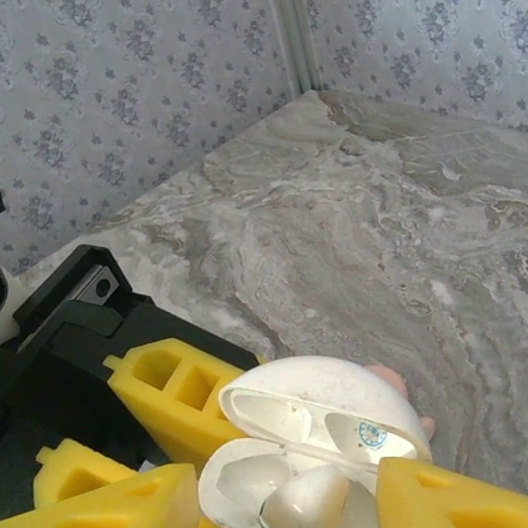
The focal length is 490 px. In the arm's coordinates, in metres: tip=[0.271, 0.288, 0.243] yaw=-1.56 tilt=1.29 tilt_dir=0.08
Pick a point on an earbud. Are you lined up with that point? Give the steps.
Earbud: at (303, 508)
Spot straight below the gripper: (293, 494)
Offset right in the picture ≈ 0.002 m
Offset up in the picture ≈ -0.003 m
Picture right, in the arm's axes = (cos(yaw), sin(yaw)) = (cos(-1.56), sin(-1.56)) = (0.011, -1.000)
Picture up, in the arm's axes = (-sin(yaw), cos(yaw)) = (1.000, 0.011)
Move = offset right × picture right + offset up × picture up = 0.002 × (0.011, -1.000) + (-0.003) × (1.000, 0.011) = (-0.003, -0.002) m
New position = tip + move = (0.271, 0.288) + (-0.003, -0.002) = (0.268, 0.286) m
Distance to move = √((-0.003)² + (-0.002)²) = 0.004 m
Lined up (within 0.02 m)? 0.004 < 0.02, so yes
